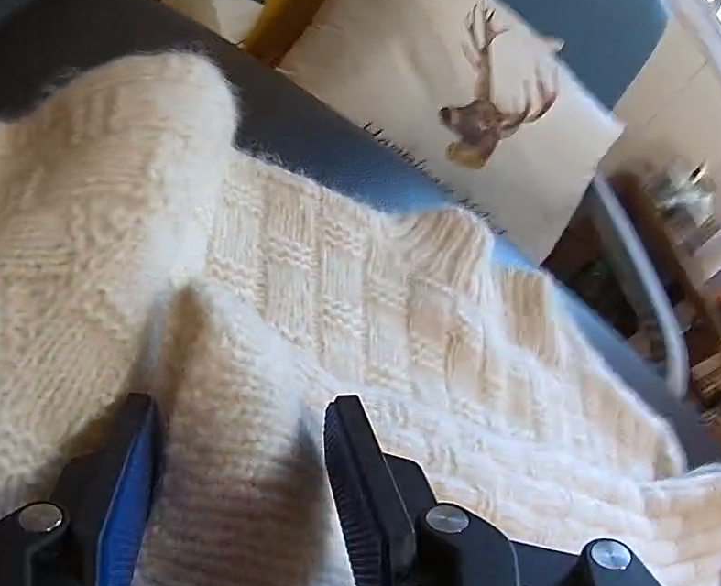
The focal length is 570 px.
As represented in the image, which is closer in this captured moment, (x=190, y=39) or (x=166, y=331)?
(x=166, y=331)

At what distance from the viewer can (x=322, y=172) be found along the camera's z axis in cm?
25.7

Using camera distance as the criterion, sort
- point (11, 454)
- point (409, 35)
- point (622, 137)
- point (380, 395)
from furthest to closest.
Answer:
point (622, 137) → point (409, 35) → point (380, 395) → point (11, 454)

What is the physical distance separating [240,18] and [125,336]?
0.624m

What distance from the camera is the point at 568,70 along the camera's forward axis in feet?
2.680

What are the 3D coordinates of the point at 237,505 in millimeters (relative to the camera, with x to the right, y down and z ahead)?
(-23, 44, 107)

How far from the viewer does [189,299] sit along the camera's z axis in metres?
0.121

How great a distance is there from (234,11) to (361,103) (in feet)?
0.626

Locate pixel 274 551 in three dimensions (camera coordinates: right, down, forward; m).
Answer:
(-0.016, 0.054, 0.108)

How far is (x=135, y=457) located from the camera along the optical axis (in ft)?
0.283

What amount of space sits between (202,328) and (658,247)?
4.310ft

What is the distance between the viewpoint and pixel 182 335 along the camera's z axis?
11.6 cm

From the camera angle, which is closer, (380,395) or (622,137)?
(380,395)

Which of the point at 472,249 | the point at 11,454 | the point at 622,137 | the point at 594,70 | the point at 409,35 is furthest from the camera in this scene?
the point at 622,137

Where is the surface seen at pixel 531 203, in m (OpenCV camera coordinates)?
(0.256, -0.126, 0.798)

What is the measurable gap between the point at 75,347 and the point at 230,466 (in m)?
0.040

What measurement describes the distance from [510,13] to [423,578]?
77.1 centimetres

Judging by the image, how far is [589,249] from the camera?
4.512 ft

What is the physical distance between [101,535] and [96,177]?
0.085 m

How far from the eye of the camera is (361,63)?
0.640m

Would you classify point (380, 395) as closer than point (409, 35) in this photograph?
Yes

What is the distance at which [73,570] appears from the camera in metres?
0.061

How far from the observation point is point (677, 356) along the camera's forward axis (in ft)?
2.092
